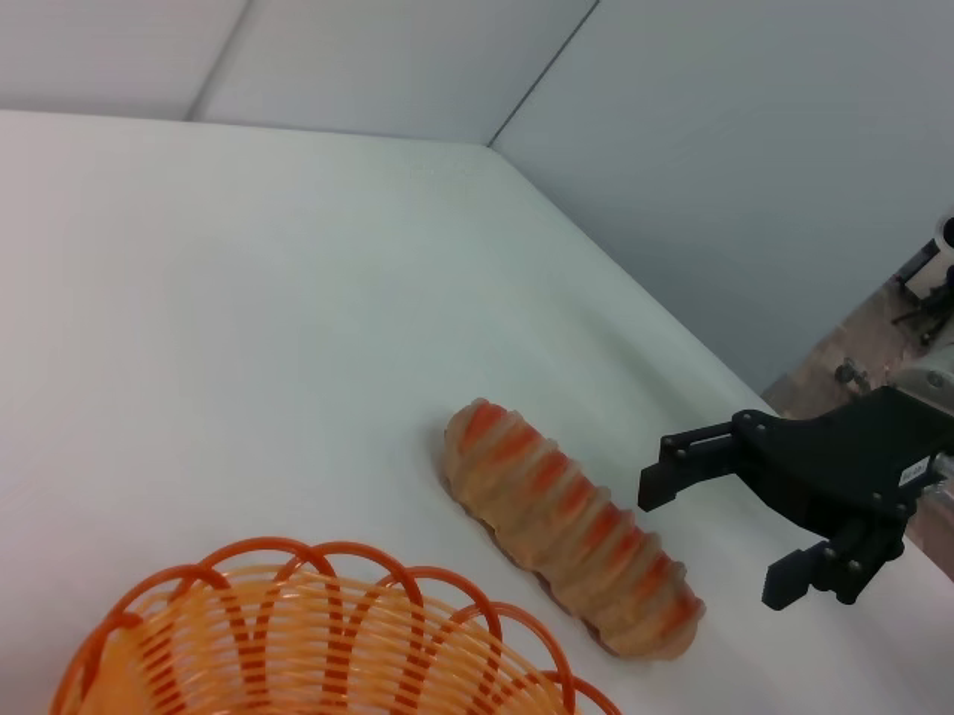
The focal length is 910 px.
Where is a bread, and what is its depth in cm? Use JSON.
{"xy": [558, 525], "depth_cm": 37.3}
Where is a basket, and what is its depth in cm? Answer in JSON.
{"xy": [263, 639], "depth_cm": 24.6}
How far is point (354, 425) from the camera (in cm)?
38.7
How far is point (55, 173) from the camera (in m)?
0.390
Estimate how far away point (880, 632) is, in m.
0.562
